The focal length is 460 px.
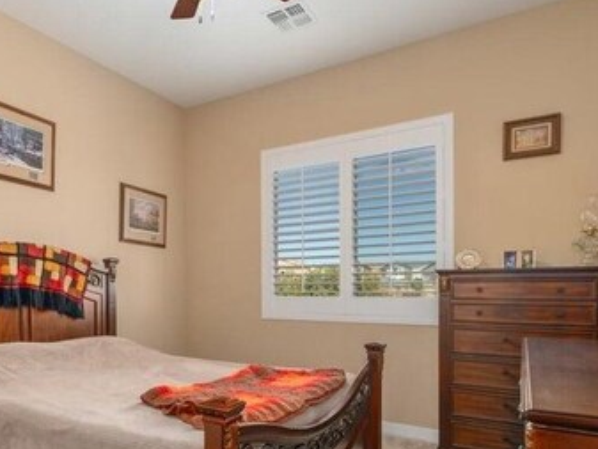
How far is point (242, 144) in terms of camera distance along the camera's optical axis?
4820 mm

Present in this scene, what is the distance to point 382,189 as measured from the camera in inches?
164

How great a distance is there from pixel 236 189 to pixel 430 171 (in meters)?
1.80

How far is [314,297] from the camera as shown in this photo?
4294 millimetres

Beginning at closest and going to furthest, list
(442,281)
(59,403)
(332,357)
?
(59,403), (442,281), (332,357)

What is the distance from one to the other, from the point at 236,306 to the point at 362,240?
1412 millimetres

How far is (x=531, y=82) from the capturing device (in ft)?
12.8

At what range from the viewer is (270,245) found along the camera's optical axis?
4555 millimetres

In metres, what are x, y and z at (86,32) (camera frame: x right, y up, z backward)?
(-1.69, 1.50, -3.56)

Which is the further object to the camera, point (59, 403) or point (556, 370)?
point (59, 403)

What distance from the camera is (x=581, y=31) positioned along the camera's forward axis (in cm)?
381

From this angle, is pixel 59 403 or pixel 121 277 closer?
pixel 59 403

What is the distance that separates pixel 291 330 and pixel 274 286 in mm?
461

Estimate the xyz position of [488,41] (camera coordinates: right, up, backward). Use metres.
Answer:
(1.34, 1.33, -4.04)

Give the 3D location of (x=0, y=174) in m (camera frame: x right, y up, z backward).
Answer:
(-2.14, 0.37, -3.02)

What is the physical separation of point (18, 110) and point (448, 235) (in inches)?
134

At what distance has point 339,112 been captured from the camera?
4.42 meters

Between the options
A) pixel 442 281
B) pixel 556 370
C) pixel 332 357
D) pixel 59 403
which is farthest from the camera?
pixel 332 357

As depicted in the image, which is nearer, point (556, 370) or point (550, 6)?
point (556, 370)

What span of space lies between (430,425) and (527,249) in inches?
59.8

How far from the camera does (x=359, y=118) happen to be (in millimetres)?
4341

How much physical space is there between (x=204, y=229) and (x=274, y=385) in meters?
2.80

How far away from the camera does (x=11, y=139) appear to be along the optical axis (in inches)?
123
